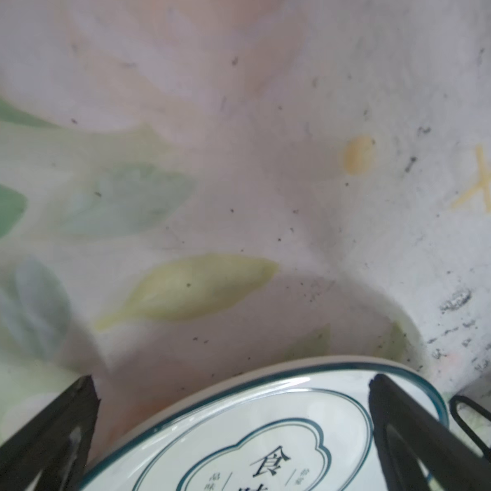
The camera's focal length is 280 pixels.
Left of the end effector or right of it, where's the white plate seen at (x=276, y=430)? Right
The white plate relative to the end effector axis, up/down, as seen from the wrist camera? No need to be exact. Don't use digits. Down: five centimetres
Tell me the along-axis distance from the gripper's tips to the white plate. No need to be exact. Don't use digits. Two centimetres
